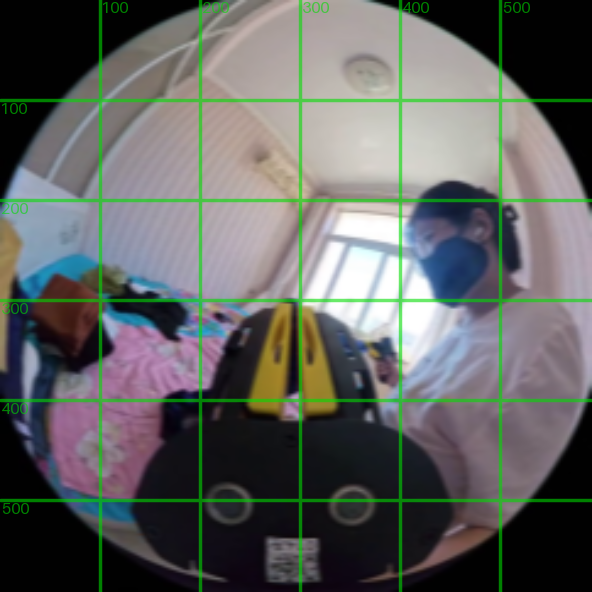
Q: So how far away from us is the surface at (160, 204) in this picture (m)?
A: 1.24 metres.
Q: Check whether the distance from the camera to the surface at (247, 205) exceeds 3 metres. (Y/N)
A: N.
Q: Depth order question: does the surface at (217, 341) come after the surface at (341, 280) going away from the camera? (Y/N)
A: N.
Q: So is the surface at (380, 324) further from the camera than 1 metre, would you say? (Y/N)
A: Y.
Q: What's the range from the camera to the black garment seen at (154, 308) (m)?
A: 0.92 metres.
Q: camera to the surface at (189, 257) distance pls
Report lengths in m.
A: 1.71 metres.
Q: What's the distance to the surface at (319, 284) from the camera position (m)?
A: 2.57 metres.
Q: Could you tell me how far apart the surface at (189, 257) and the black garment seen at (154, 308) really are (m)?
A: 1.00 metres.
